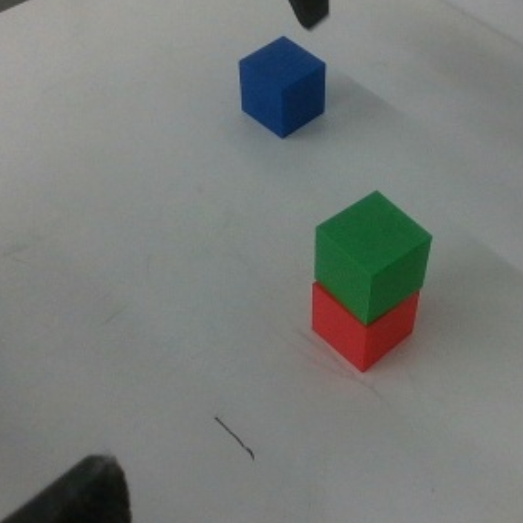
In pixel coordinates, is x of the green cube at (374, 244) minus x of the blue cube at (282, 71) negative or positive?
positive
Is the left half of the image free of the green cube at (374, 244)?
yes
